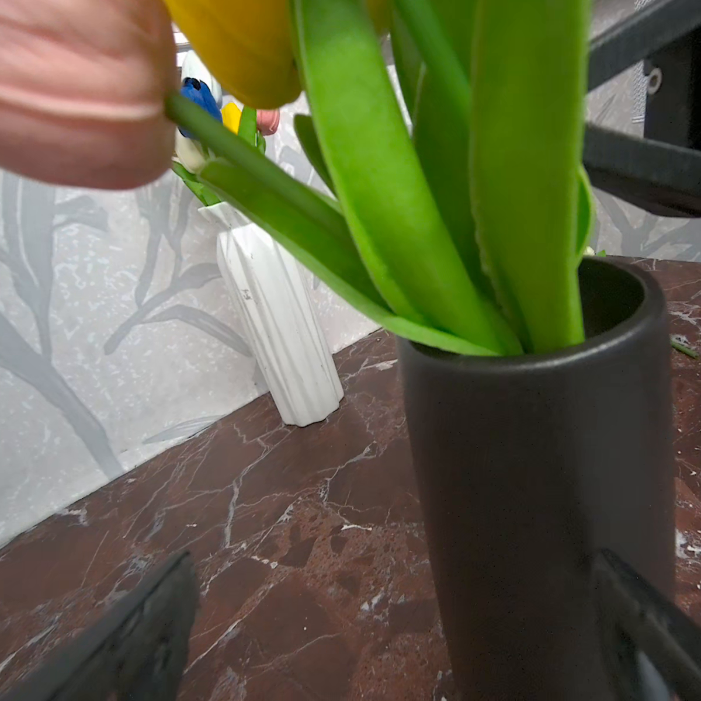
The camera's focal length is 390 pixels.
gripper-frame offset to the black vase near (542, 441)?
0.033m right, 0.032m up, 0.007m forward
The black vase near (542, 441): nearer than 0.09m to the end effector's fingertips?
yes
